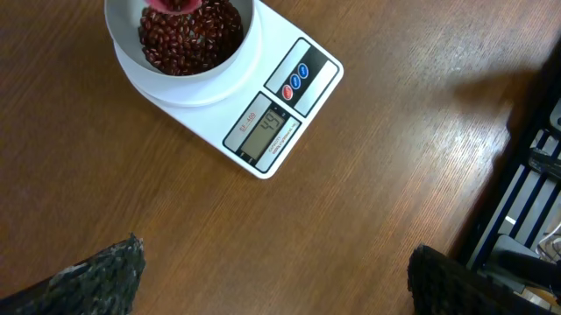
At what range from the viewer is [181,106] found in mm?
283

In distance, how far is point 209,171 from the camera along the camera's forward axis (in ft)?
1.020

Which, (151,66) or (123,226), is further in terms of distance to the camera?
(123,226)

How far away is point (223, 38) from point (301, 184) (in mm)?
169

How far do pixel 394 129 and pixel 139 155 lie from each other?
0.941ft

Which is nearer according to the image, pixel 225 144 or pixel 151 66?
pixel 151 66

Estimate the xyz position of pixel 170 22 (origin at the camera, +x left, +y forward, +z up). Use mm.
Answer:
(104, 265, 128)

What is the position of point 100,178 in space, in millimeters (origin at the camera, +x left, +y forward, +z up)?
(194, 303, -22)

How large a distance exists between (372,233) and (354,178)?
0.214 ft

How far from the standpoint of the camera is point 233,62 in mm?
278

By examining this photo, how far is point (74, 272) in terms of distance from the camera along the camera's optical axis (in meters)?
0.068

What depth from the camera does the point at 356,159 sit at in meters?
0.322

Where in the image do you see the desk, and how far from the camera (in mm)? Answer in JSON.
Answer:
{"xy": [368, 201], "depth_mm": 321}

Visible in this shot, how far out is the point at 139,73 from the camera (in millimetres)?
261

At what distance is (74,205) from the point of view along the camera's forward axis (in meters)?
0.300

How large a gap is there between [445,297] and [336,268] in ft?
0.818

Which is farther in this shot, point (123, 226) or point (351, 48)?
point (351, 48)

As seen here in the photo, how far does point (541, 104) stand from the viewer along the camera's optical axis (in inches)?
13.25
